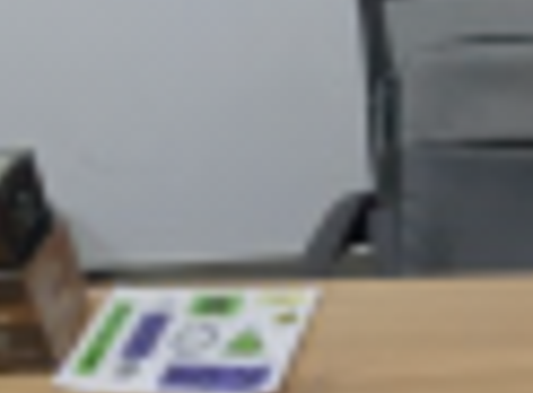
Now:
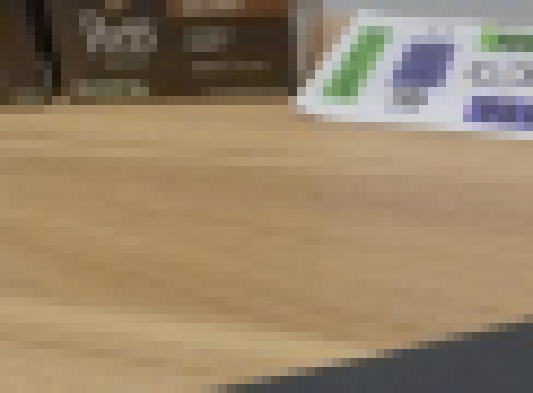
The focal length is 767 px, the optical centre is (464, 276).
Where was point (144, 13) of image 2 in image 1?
out of view
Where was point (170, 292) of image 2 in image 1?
out of view
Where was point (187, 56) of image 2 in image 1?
out of view
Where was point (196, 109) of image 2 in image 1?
[1, 383]
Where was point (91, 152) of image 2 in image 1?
out of view
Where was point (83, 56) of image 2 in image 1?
out of view
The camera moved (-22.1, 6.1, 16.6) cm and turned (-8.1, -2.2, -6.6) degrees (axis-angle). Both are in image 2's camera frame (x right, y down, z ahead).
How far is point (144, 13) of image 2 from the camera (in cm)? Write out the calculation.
Match in image 1: out of view, so can't triangulate
Depth by eye ≈ 37.9 cm
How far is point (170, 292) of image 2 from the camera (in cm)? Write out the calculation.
Match in image 1: out of view, so can't triangulate
Depth by eye ≈ 29.9 cm
